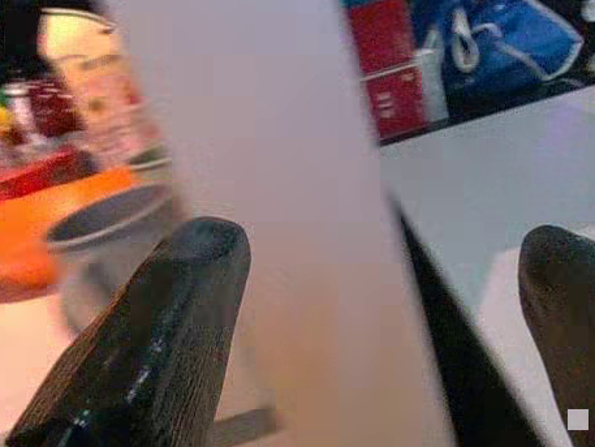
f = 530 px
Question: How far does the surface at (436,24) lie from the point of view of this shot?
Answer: About 86.8 cm.

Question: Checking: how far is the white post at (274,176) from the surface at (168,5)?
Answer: About 8.4 cm.

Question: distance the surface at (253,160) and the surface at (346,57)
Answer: About 6.2 cm.

